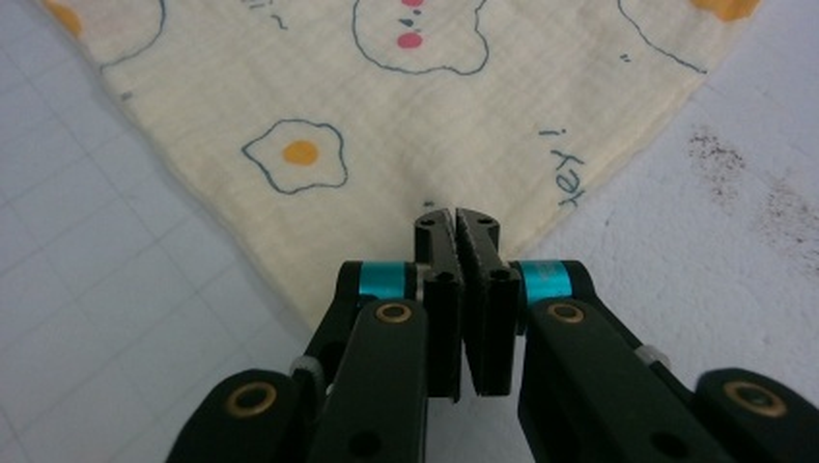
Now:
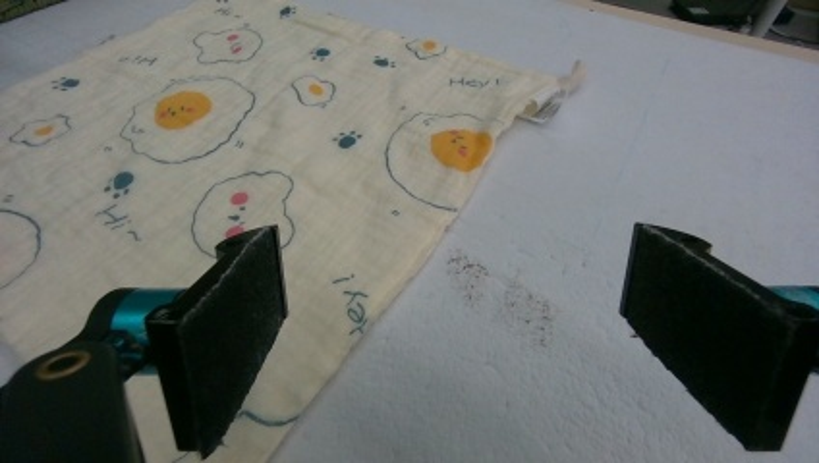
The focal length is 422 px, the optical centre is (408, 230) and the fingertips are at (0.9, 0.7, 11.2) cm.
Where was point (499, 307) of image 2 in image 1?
[759, 214]
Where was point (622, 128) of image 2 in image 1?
out of view
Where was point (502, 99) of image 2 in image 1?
out of view
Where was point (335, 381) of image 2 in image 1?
[535, 255]
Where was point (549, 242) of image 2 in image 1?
out of view
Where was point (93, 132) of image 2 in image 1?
out of view
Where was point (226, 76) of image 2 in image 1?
out of view
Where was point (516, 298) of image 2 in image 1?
[784, 206]
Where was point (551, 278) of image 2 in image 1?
out of view
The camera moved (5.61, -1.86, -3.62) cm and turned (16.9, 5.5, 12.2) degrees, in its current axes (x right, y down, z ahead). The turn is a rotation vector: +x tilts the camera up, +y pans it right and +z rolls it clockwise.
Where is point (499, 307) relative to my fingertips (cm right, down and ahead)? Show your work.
Same point in image 1: (759, 214)
Lens distortion: small
Corrected for the turn = (759, 214) rotated by (-16.9, -5.5, -12.2) degrees = (700, 270)
Shift in x = 700 - 499 = 201 px
Pixels from centre = 700 - 408 = 292 px
Depth = (focal length · move right - pixels from centre · move ahead) / shift = (422 · 5.61 - 292 · (-3.62)) / 201 = (2367.42 - (-1057.04)) / 201 = 3424.46 / 201 = 17.0 cm
Right of the camera = (x - centre x) · depth / focal length = (499 - 408) · 17.0 / 422 = 3.7 cm
Down from the camera = (y - centre y) · depth / focal length = (307 - 230) · 17.0 / 422 = 3.1 cm
Offset = (right, down, depth) - fingertips = (3.7, 3.1, 17.0) - (0.9, 0.7, 11.2) = (2.8, 2.4, 5.8) cm
Would closing now pinch that exact spot? no
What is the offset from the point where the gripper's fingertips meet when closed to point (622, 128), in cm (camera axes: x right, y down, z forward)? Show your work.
Same point in image 1: out of view, so can't triangulate
Estimated depth ≈ 24.4 cm
Right of the camera ≈ 12.5 cm
Down from the camera ≈ -6.0 cm
Offset = (right, down, depth) - fingertips = (12.5, -6.0, 24.4) - (0.9, 0.7, 11.2) = (11.6, -6.7, 13.2) cm
Would closing now pinch that exact spot? no
